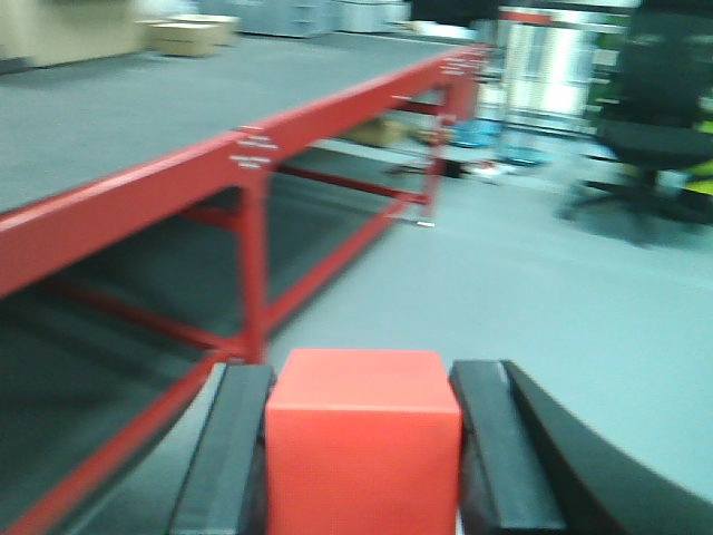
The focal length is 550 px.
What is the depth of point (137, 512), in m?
0.07
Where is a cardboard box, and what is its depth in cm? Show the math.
Location: (176, 38)
Edges: (156, 37), (214, 41)
Size in pixels = √((214 − 156)² + (41 − 37)²) = 58 px
Actual size ≈ 19.6 cm
Depth = focal length × actual size ÷ size in pixels = 550 × 19.6 ÷ 58 = 185.9 cm
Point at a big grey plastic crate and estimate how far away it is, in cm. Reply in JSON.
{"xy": [269, 17], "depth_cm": 248.5}
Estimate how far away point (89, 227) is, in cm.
86.3
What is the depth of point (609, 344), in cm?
181.1
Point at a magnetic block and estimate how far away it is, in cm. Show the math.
Location: (362, 424)
Edges: (266, 441), (459, 441)
Size in pixels = 459 − 266 = 193 px
Actual size ≈ 3.4 cm
Depth = focal length × actual size ÷ size in pixels = 550 × 3.4 ÷ 193 = 9.7 cm
